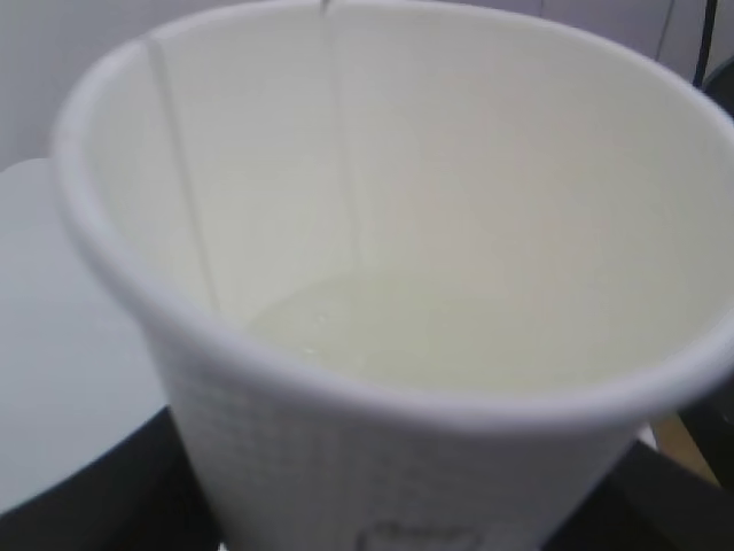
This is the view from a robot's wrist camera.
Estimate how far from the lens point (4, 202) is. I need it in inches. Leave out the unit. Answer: 20.4
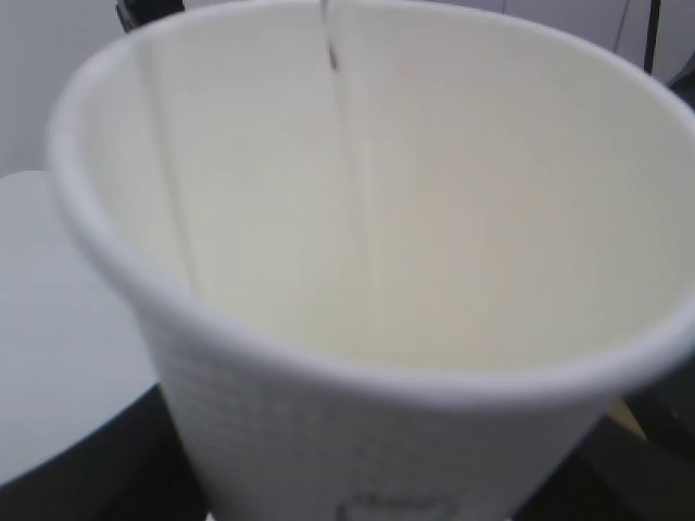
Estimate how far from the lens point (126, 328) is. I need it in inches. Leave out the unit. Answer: 16.4
